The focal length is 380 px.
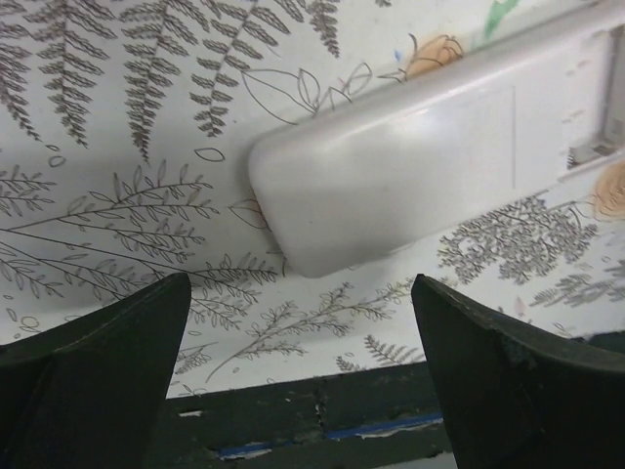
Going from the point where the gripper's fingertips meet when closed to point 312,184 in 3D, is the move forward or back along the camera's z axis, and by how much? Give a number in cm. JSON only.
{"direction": "back", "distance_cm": 3.3}

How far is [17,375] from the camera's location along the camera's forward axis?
61mm

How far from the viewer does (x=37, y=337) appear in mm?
84

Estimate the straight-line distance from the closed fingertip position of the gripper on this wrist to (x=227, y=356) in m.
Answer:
0.062

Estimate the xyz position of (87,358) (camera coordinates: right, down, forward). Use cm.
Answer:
(-4.6, 2.5, 8.0)

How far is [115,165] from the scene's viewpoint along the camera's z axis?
121 millimetres

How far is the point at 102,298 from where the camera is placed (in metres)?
0.150

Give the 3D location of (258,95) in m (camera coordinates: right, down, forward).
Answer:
(-0.014, -0.044, 0.117)

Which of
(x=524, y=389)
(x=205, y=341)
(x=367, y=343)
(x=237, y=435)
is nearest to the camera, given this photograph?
(x=524, y=389)

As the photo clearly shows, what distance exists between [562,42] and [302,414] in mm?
214

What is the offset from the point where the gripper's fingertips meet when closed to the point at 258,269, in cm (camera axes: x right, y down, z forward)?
(-1.7, -0.5, 0.6)

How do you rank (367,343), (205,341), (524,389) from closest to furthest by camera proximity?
(524,389) < (205,341) < (367,343)

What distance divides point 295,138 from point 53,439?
9.1 cm

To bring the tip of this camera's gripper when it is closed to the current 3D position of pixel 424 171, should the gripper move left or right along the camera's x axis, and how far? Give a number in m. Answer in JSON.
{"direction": "right", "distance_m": 0.039}

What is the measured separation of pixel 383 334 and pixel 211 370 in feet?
0.286

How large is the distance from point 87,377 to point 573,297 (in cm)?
23.0

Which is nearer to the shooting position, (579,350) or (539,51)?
(579,350)

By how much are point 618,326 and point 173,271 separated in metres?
0.262

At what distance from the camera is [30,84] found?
0.104m

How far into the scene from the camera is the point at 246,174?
131 millimetres

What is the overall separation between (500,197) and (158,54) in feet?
0.389

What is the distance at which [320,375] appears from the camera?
0.205 metres

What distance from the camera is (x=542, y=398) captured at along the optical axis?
69 millimetres

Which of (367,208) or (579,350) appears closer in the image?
(579,350)

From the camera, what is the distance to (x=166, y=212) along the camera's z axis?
133 mm

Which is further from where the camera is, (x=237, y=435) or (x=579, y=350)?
(x=237, y=435)

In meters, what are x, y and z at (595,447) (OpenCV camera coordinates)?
(0.046, 0.033, 0.060)
